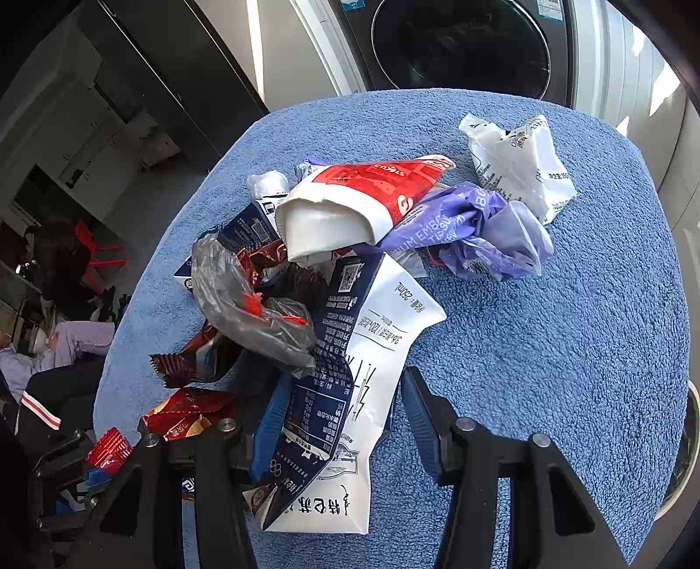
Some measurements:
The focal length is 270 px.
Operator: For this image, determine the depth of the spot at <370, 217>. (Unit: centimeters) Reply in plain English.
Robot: Estimated at 9.4 centimetres.
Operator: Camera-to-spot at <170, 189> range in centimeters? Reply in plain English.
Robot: I'd say 179.3 centimetres.
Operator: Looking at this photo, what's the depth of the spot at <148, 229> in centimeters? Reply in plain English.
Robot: It's about 165.6 centimetres away.
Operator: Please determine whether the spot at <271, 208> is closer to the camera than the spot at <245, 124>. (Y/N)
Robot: Y.
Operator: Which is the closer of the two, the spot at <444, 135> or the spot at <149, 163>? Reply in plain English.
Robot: The spot at <444, 135>.
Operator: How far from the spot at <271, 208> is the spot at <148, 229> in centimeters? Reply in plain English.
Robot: ~219.5 centimetres
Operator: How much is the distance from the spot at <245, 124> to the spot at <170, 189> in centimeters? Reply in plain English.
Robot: It comes to 135.5 centimetres.
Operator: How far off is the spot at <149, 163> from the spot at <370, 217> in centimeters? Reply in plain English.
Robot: Straight line: 370.0 centimetres.
